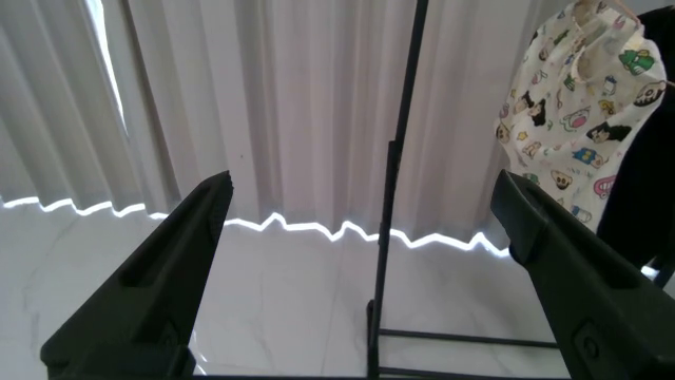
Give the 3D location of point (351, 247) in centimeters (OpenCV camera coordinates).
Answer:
(7.6, 24.2, 151.3)

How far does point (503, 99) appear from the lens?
109.8 centimetres

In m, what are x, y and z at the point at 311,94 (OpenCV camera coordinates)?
(-0.081, -0.348, 1.214)

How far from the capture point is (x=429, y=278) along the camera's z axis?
4.582 ft

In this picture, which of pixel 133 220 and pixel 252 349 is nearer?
pixel 252 349

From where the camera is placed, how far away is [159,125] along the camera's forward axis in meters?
1.408

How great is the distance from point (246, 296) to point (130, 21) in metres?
1.030

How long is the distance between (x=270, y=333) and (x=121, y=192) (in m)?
1.015

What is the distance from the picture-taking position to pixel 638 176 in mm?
696

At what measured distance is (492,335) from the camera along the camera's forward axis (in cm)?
121.1

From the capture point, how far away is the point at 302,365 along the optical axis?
1.082 m

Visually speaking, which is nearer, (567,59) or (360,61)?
(567,59)

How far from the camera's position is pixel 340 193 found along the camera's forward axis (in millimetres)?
1489

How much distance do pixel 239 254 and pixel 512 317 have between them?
109.9 centimetres

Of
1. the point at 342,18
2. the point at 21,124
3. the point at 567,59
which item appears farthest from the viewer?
the point at 21,124

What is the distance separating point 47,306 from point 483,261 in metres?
1.686

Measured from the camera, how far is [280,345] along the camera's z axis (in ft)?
3.736

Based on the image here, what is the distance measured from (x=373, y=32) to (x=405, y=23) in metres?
0.096

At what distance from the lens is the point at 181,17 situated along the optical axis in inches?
41.34

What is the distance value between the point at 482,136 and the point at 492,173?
6.04 inches

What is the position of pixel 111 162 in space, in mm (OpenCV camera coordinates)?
(-1000, -137, 1523)

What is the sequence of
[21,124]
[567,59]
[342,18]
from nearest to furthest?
[567,59]
[342,18]
[21,124]
